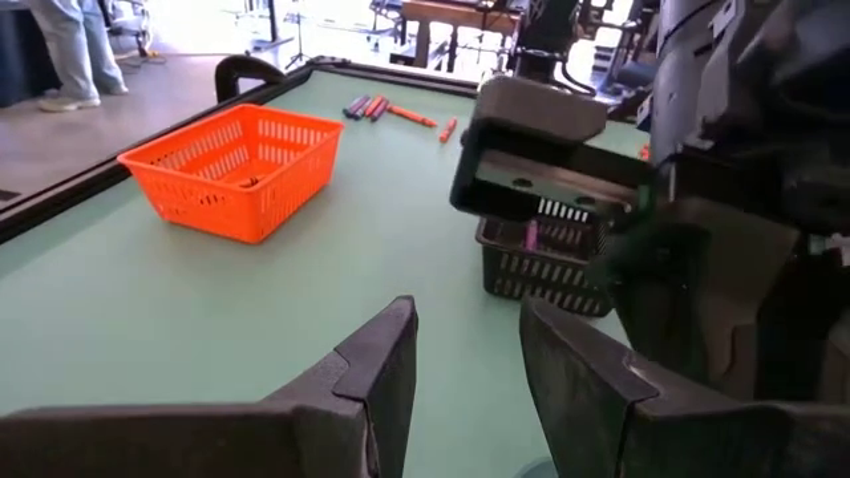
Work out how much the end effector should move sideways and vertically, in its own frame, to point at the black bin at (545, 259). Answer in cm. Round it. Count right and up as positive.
(+7, -6)

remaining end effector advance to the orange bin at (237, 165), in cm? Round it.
35

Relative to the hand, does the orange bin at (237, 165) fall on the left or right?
left

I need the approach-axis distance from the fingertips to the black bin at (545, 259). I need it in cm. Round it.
18

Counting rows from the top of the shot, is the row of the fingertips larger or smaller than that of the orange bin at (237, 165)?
larger

